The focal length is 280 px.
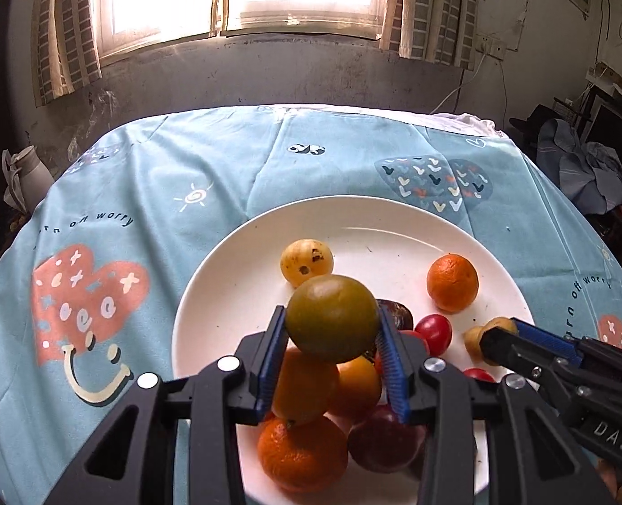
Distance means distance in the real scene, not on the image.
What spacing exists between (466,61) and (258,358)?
1.018 m

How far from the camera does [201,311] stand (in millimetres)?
176

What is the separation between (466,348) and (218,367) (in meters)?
0.174

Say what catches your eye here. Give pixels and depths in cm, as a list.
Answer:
- white round plate (223, 280): 19.6 cm
- round olive-green fruit (331, 318): 9.8 cm

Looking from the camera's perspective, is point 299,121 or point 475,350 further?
point 299,121

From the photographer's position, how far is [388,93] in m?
0.886

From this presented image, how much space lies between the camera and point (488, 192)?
297mm

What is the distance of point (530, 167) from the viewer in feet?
1.186

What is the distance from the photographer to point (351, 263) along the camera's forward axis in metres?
0.230

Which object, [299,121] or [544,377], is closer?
[544,377]

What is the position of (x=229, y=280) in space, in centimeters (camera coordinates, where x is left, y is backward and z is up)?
(6.1, -20.0, -2.1)

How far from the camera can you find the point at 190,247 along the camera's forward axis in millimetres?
232

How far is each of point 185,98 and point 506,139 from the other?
0.992 m

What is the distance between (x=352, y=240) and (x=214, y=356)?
14.9 centimetres

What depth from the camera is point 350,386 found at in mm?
132

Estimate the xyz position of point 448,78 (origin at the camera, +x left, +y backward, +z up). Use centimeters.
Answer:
(-52.6, -81.8, 67.6)

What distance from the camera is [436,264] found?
19.4 cm
